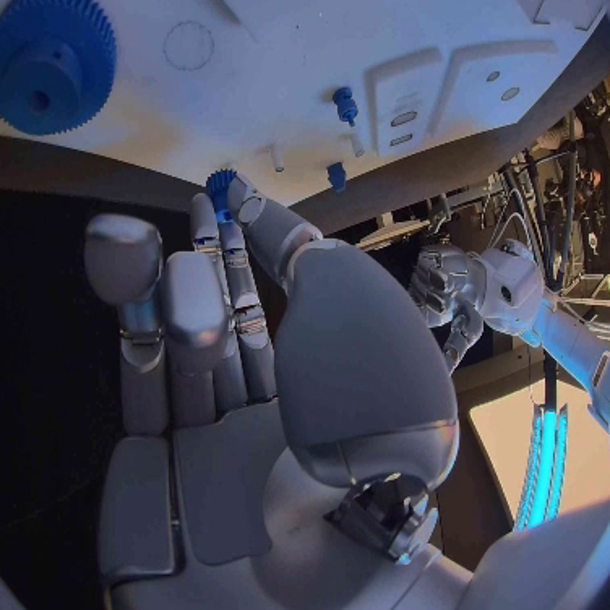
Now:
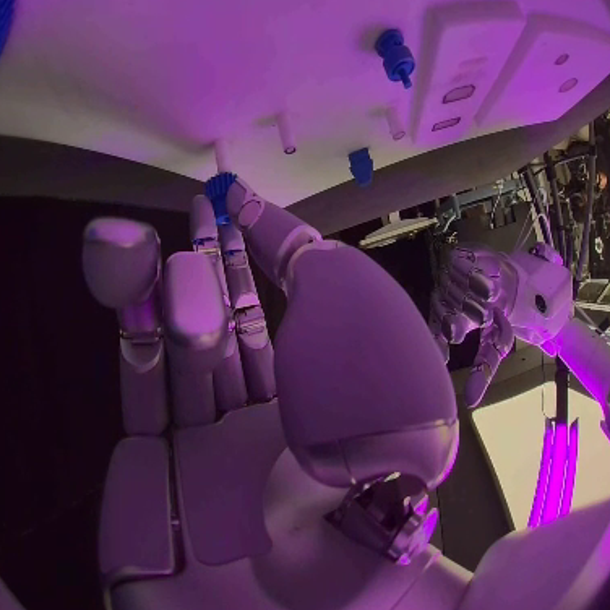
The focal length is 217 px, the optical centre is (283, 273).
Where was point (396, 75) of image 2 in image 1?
[345, 118]
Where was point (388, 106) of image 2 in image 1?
[350, 132]
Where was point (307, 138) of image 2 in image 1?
[290, 159]
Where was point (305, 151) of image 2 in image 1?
[290, 169]
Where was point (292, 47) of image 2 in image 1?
[273, 107]
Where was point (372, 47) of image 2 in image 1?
[330, 99]
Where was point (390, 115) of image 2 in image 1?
[353, 138]
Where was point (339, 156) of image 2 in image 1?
[319, 169]
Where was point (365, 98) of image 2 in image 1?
[330, 130]
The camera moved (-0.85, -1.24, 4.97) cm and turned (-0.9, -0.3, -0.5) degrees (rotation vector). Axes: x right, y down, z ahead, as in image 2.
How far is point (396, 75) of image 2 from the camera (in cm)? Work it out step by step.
Same point in image 1: (345, 118)
Lens distortion: too large to triangulate
Depth by eye ≈ 7.6 cm
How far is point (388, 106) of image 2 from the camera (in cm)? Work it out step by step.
Same point in image 1: (350, 132)
Lens distortion: too large to triangulate
Depth by eye ≈ 11.4 cm
